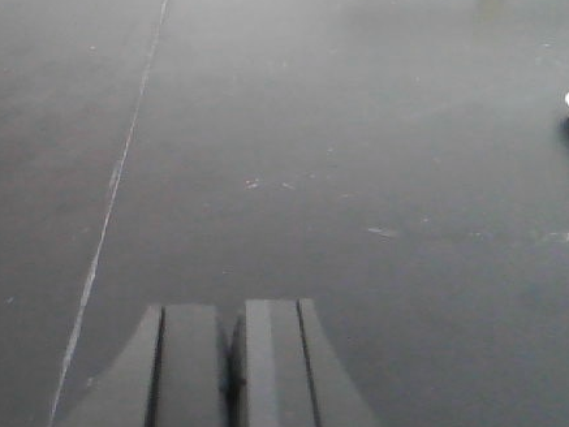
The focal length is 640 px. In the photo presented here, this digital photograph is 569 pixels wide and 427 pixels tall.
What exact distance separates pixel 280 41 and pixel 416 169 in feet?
0.660

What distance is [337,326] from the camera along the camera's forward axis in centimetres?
29.4

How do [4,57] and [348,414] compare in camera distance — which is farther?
[4,57]

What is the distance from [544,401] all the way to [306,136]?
21.2cm

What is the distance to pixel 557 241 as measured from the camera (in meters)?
0.345

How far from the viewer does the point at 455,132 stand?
0.426 metres

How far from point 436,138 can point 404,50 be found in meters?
0.132

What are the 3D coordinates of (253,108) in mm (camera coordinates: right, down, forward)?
(-22, -73, 443)

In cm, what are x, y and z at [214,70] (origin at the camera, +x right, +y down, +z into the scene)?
(-5.4, -11.0, 48.7)

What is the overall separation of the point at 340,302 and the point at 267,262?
4.3 cm

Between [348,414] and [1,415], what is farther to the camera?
[1,415]

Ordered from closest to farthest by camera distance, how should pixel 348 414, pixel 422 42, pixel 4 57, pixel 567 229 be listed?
pixel 348 414 < pixel 567 229 < pixel 4 57 < pixel 422 42

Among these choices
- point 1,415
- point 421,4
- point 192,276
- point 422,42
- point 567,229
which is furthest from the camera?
point 421,4

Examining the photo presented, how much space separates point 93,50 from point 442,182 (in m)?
0.302

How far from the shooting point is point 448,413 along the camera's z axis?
0.262 metres

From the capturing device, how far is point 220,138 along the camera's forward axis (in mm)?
413

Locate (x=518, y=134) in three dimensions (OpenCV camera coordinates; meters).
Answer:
(0.148, -0.051, 0.424)

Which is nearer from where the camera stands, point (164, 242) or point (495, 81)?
point (164, 242)

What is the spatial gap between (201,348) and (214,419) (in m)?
0.015

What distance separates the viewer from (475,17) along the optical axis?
1.872ft

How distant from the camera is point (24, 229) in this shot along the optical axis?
1.096 feet

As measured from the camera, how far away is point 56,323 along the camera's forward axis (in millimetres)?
286

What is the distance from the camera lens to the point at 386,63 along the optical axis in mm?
502
